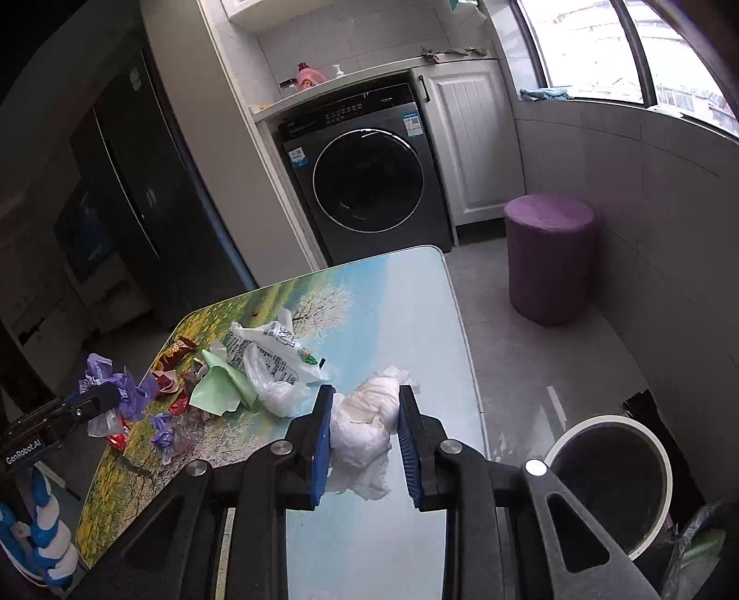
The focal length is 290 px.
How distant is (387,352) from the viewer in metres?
0.296

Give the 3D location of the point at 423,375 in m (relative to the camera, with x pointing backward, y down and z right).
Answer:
(-0.257, 0.050, 0.054)

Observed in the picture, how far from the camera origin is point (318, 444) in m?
0.080

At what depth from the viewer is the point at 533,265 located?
0.710 meters

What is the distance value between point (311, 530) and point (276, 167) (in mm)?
1304

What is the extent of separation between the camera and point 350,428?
0.100 meters

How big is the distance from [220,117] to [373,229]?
0.882 m

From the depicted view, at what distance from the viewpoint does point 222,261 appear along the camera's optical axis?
1.325 m

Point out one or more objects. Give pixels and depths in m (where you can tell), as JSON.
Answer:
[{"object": "round white-rimmed trash bin", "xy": [610, 485]}, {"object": "scrunched white tissue", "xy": [366, 429], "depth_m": 0.100}]

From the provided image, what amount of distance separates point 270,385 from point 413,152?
3.660ft

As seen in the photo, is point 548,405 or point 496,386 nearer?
point 548,405

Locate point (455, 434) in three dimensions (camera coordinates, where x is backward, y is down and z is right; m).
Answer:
(-0.202, 0.088, 0.071)

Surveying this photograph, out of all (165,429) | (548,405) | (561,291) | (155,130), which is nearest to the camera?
(165,429)

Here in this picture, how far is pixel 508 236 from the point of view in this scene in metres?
0.780

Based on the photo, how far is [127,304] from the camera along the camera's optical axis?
2.075m

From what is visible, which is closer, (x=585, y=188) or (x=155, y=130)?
(x=585, y=188)

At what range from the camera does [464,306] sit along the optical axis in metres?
1.002

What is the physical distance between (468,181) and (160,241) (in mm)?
1658
